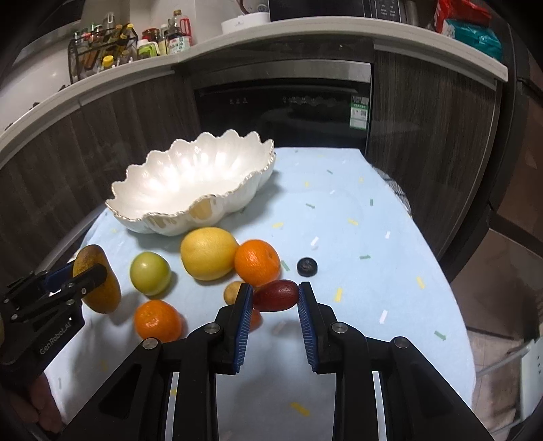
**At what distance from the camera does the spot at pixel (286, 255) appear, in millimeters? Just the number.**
230

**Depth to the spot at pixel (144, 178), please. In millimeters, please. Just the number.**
334

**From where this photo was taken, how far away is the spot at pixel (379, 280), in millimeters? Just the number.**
190

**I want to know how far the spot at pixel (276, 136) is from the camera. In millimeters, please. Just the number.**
571

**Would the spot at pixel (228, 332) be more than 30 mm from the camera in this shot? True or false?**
true

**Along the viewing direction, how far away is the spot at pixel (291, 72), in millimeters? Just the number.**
412

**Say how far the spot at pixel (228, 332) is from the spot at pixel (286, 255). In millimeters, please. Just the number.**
160

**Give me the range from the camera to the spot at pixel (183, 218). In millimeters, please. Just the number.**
212

